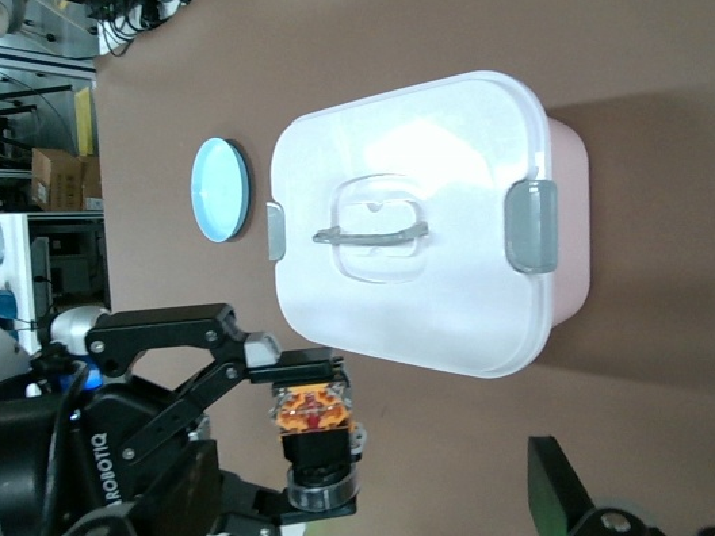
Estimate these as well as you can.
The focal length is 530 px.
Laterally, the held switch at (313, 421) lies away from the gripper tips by 3 centimetres to the left.
